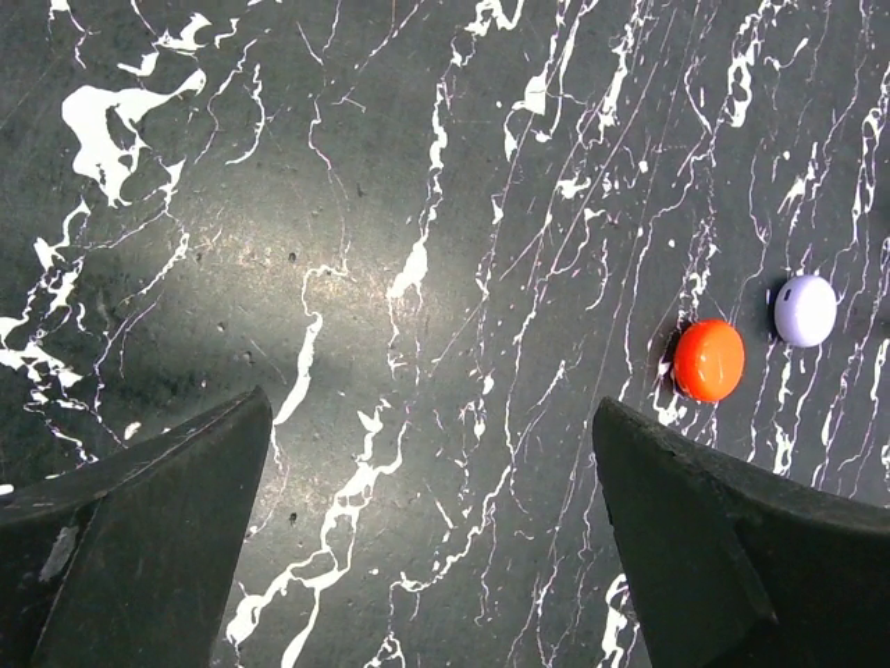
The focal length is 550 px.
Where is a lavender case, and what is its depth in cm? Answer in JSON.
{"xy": [805, 309], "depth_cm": 35.5}
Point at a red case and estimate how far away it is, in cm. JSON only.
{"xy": [709, 359], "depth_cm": 31.2}
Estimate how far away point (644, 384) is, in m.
0.319
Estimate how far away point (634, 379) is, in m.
0.315
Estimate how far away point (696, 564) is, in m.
0.089
